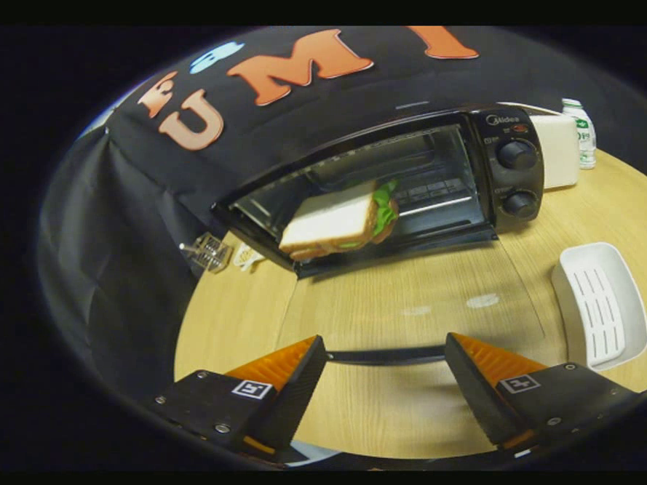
Report the depth value at the spot at [572, 316].
0.109 metres
In this picture, how far from the camera is the spot at [445, 270]?
0.260 metres
What's the range from the camera to the spot at [453, 289]?
0.236 metres
Is the spot at [299, 313] in front of the spot at [322, 251], as seen from the camera? Yes or no?
no
Say whether the spot at [371, 147] is located less than 0.1 metres from the camera that shot this. Yes or no?
no
